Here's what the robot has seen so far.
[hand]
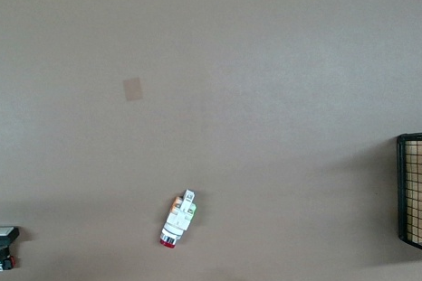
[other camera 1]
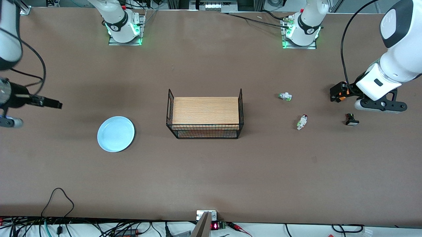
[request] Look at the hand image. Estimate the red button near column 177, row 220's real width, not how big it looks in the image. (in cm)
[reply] 3.2
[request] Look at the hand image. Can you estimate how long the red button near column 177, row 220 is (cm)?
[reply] 8.4
